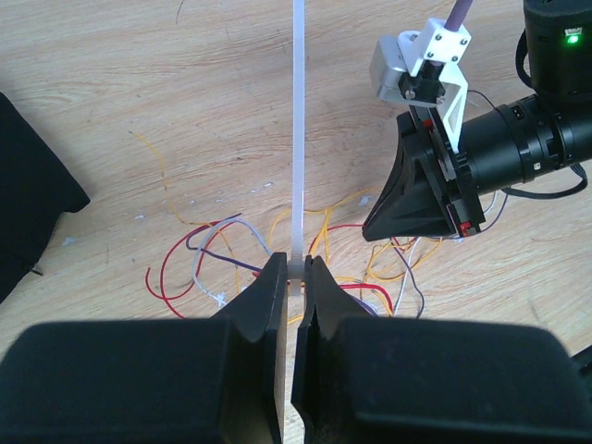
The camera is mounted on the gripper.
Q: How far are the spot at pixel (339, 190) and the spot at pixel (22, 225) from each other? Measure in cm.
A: 29.9 centimetres
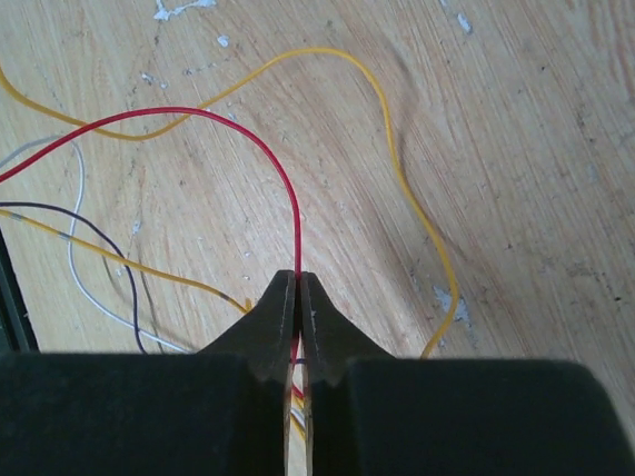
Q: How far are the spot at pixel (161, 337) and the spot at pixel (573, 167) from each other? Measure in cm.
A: 20.3 centimetres
